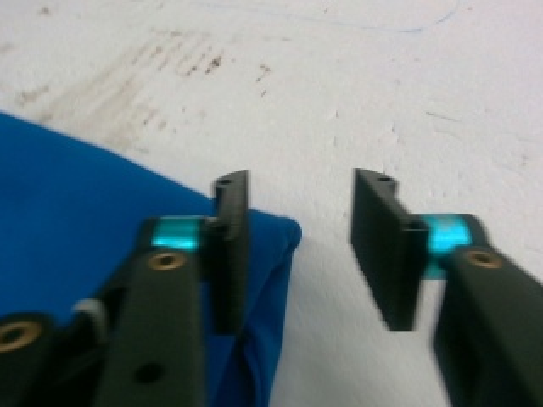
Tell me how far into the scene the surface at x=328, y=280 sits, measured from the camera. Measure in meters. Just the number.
0.135
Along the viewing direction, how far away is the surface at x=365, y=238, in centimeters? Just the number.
10.1
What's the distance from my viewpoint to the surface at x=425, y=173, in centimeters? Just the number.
15.8
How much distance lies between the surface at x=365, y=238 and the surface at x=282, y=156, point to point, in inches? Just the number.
3.2
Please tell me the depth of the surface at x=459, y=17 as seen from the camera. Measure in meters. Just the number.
0.220
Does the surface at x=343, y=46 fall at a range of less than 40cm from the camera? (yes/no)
Yes.
